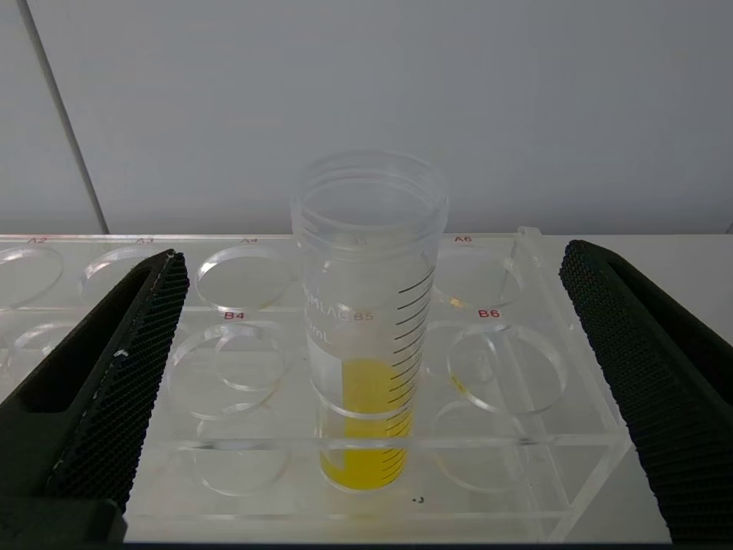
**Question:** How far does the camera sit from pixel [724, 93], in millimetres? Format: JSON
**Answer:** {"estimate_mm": 274}

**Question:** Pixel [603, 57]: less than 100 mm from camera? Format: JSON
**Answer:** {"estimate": false}

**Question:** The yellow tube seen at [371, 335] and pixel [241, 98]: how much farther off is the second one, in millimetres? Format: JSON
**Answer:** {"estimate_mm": 145}

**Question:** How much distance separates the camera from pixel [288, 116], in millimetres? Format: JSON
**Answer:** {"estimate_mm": 259}

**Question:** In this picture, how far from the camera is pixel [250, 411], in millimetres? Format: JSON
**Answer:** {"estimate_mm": 188}

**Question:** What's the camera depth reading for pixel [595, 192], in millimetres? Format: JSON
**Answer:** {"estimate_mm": 307}

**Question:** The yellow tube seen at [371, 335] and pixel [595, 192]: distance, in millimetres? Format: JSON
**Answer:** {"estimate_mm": 251}

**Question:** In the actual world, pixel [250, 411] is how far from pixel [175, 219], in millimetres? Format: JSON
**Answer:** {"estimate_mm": 152}

